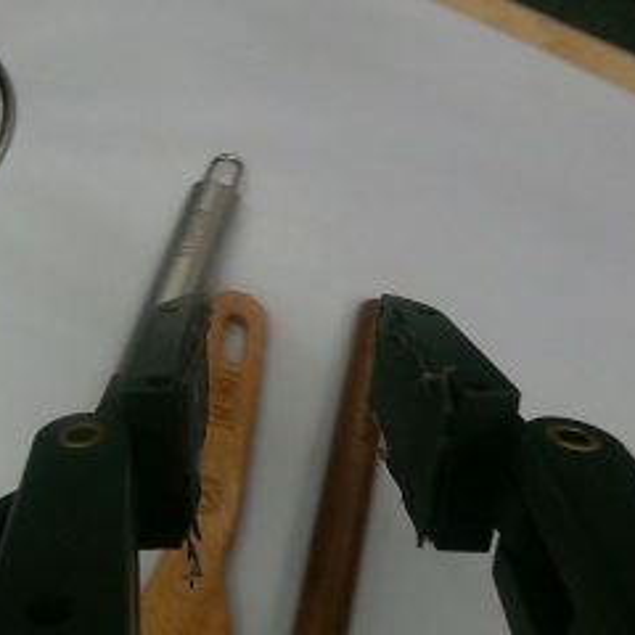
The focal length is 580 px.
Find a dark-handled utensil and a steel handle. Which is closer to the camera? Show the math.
Dark-handled utensil: at (350, 437), depth ≈ 19.2 cm
Steel handle: at (197, 244), depth ≈ 22.4 cm
Comparison: 19.2 < 22.4
Closer to the camera: dark-handled utensil
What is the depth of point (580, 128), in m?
0.292
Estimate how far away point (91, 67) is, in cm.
27.9
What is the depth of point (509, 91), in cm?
29.9
